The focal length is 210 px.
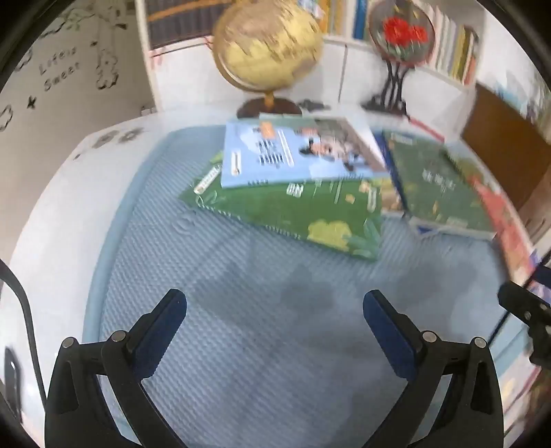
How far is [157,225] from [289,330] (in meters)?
0.164

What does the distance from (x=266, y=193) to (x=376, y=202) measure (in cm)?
12.4

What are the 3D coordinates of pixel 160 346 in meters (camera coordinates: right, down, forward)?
(-0.048, 0.050, 0.070)

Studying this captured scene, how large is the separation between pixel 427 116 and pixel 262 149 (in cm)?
59.0

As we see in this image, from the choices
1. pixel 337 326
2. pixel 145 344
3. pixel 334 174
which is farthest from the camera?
pixel 334 174

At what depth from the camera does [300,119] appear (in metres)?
0.320

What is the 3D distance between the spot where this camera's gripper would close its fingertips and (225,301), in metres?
0.051

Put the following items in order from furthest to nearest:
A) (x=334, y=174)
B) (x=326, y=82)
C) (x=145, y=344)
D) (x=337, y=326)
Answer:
(x=326, y=82) > (x=334, y=174) > (x=337, y=326) > (x=145, y=344)

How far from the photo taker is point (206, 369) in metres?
0.123

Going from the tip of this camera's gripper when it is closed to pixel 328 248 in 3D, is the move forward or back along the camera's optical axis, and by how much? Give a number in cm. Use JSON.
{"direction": "forward", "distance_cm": 5.8}

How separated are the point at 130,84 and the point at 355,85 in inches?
79.39

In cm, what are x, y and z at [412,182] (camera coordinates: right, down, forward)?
(18.2, -6.1, 23.0)

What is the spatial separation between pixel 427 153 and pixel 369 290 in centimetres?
28.3

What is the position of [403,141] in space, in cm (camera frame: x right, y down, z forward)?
(22.4, -15.3, 29.4)

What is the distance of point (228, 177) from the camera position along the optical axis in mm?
234

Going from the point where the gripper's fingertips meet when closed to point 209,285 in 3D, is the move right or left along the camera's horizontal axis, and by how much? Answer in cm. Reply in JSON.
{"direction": "left", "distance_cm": 5.3}

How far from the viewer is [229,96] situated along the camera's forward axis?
442 millimetres

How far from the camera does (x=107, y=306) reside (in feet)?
0.467

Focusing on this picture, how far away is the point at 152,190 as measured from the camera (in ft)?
0.754

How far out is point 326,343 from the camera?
0.138 meters

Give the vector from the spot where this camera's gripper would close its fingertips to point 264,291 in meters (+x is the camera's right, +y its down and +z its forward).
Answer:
(-0.008, 0.014, 0.032)

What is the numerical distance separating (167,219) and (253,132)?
0.179 meters

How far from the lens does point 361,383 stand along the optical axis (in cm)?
11.7

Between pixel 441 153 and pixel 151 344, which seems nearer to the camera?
pixel 151 344

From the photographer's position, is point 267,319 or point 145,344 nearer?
point 145,344

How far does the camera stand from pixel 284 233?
0.643 ft

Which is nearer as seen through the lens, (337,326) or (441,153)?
(337,326)
